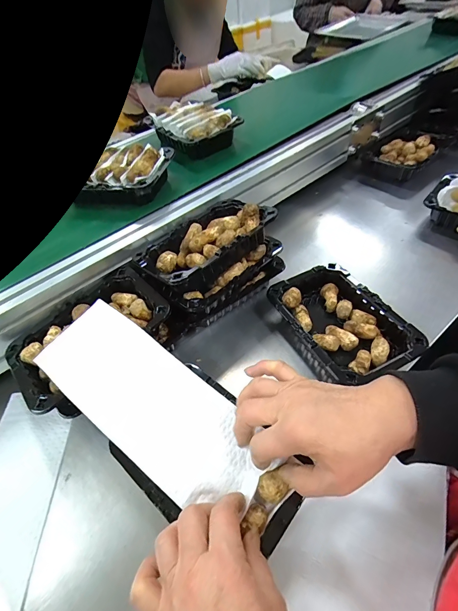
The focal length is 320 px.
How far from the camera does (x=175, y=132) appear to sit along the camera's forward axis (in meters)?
0.56

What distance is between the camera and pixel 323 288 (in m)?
0.48

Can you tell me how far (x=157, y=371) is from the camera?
0.36 meters

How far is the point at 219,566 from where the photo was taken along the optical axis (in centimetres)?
20.9

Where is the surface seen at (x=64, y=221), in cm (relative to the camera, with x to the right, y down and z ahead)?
(-26.4, -13.4, 50.6)

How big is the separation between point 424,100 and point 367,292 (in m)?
0.62

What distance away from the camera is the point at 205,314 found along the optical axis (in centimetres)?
44.3

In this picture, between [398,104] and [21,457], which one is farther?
[398,104]

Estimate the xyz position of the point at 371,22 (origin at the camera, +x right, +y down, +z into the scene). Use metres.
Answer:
(0.579, -1.146, 1.284)

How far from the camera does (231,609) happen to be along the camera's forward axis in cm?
19.3

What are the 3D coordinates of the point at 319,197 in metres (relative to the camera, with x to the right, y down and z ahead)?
(0.191, -0.228, 0.666)

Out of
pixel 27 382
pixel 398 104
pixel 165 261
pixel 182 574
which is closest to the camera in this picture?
pixel 182 574

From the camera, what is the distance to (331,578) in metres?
0.28

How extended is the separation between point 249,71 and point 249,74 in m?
0.01

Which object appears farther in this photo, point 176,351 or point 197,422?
point 176,351

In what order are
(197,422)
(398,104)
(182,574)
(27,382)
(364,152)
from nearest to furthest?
(182,574), (197,422), (27,382), (364,152), (398,104)

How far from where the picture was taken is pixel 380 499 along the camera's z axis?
323mm

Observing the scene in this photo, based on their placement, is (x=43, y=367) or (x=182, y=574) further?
(x=43, y=367)

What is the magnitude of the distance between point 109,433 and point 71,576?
0.14m

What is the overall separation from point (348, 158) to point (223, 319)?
0.49 m

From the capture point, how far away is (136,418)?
1.079 feet

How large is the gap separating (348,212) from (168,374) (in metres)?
0.51

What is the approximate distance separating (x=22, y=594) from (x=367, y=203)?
2.500 ft
